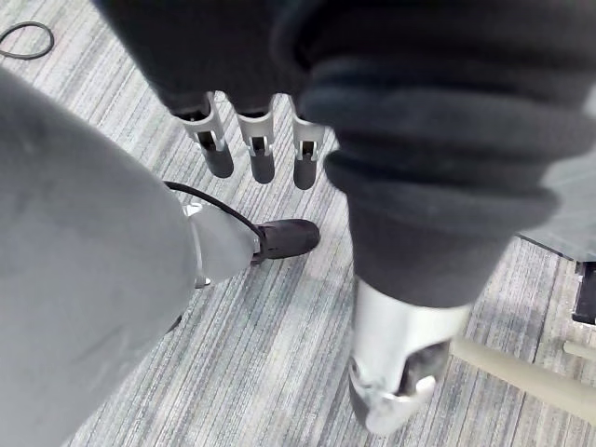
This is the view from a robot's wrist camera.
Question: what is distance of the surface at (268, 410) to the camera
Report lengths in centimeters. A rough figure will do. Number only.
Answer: 48

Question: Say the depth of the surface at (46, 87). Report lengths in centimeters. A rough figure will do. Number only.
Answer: 50

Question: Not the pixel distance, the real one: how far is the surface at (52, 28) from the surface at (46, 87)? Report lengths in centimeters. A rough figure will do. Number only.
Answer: 12

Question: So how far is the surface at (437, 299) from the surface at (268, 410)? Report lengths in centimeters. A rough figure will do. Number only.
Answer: 50

